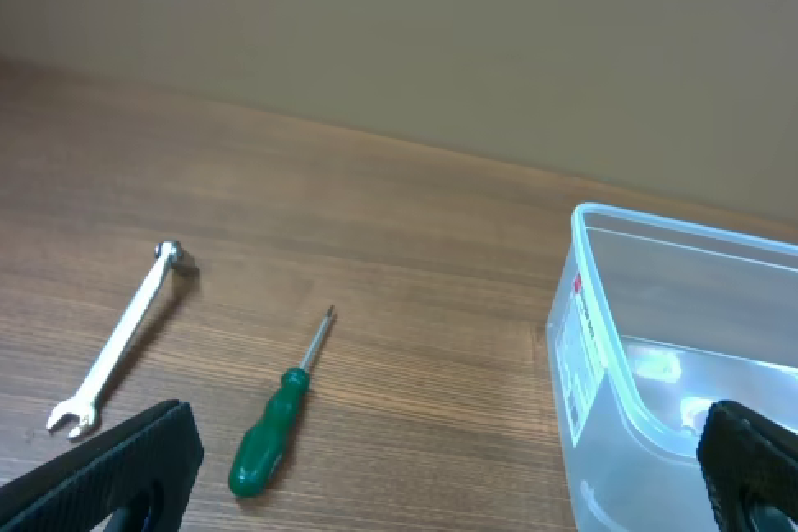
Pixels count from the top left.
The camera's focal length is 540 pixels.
The approach-axis offset between the TCP and the container near (x=706, y=316) is 24.5 centimeters.
The approach-axis offset between the TCP and the green screwdriver near (x=265, y=442) is 11.1 centimeters.
Measured against the claw, the green screwdriver near (x=265, y=442) lies left.
To reach the container near (x=706, y=316), the hand has to go right.
